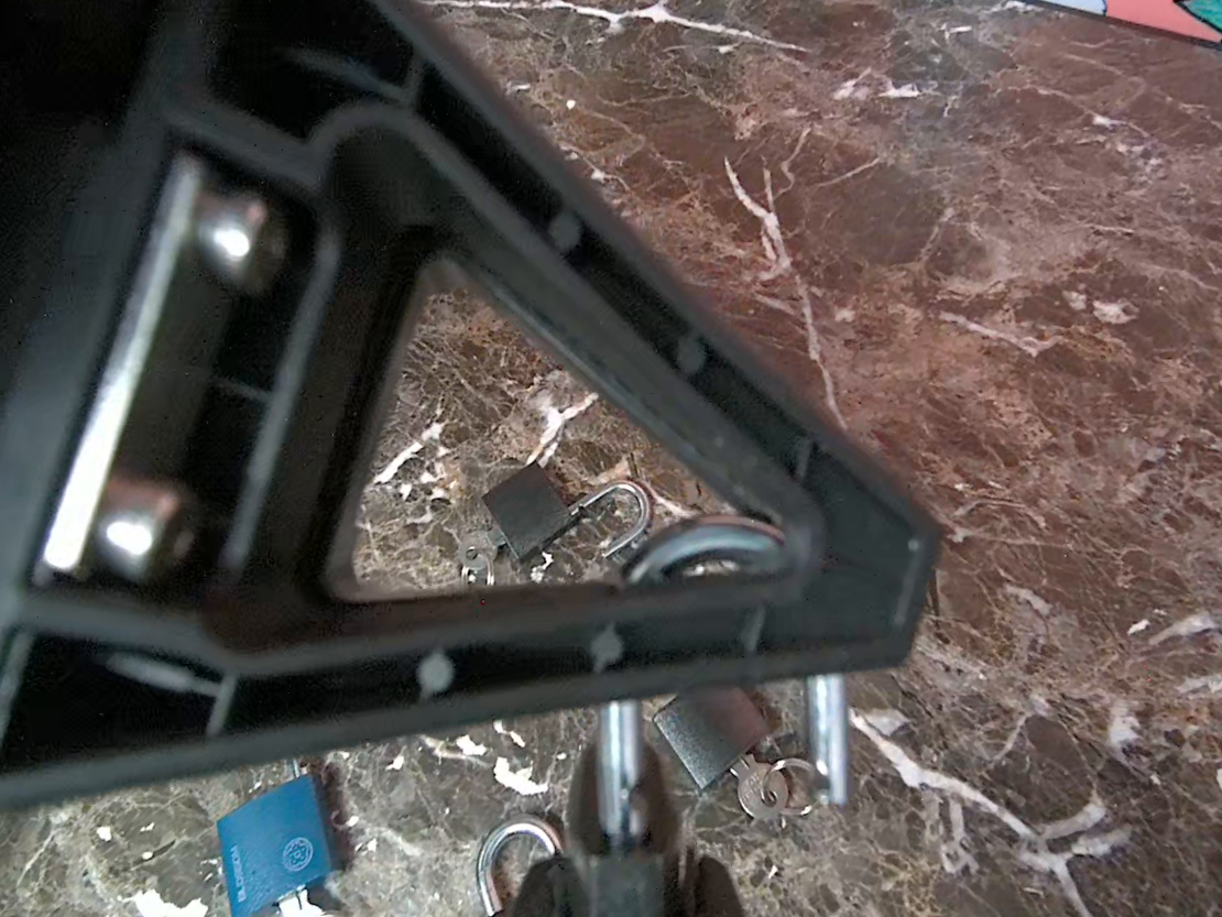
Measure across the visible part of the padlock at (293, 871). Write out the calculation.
Real size ≈ 3.8 cm
Edges: (227, 885), (333, 864)
Size in pixels = √((333 - 227)² + (885 - 864)²) = 108 px
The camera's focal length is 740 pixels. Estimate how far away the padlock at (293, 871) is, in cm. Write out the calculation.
Distance = focal length × real size / size in pixels = 740 × 3.8 / 108 = 26.0 cm
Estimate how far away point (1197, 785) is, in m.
0.24
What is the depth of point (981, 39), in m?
0.40
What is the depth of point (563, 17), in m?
0.47
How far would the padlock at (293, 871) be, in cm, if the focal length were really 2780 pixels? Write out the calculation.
Distance = focal length × real size / size in pixels = 2780 × 3.8 / 108 = 97.8 cm
